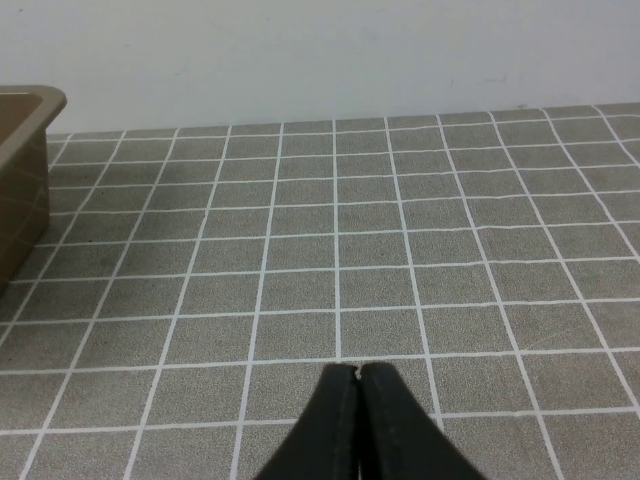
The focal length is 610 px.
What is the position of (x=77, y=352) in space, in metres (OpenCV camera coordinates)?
(-0.134, 0.062, 0.340)

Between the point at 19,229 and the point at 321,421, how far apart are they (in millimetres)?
343

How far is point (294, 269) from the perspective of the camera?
1.288 ft

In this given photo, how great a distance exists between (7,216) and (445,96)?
384 mm

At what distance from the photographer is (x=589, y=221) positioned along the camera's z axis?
421 mm

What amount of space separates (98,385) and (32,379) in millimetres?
37

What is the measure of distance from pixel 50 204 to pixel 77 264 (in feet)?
0.29

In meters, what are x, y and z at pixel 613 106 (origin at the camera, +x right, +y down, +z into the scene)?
(0.272, -0.124, 0.569)

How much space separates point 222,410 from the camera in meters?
0.30

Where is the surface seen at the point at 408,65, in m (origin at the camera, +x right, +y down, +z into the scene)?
(0.079, -0.156, 0.548)

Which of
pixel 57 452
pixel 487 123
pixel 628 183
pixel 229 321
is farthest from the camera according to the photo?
pixel 487 123

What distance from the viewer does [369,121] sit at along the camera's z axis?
56.9cm

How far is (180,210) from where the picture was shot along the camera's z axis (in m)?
0.46

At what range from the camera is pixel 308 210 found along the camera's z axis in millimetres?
448

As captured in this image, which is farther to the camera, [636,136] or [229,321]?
[636,136]

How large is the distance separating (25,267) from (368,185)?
248 millimetres

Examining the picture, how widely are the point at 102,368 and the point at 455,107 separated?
1.301ft

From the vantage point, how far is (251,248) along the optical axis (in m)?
0.41

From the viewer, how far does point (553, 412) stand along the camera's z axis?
292mm

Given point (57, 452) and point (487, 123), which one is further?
point (487, 123)

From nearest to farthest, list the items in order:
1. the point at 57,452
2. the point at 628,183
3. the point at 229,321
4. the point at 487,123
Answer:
the point at 57,452 → the point at 229,321 → the point at 628,183 → the point at 487,123

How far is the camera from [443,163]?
0.50 metres

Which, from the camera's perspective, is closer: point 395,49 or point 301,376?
point 301,376
